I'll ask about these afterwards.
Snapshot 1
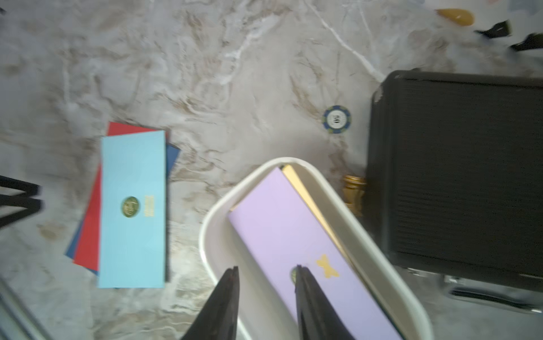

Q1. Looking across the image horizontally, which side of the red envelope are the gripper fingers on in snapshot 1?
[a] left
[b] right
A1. b

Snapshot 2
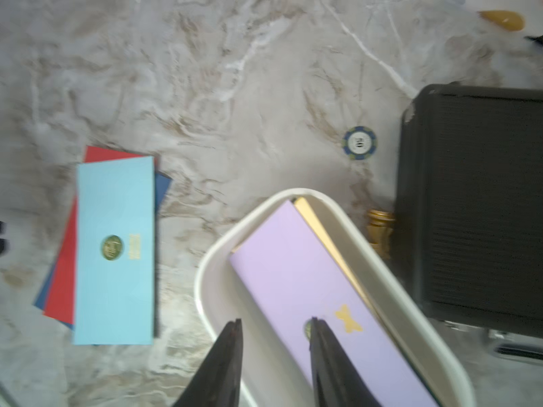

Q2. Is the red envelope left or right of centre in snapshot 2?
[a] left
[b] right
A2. a

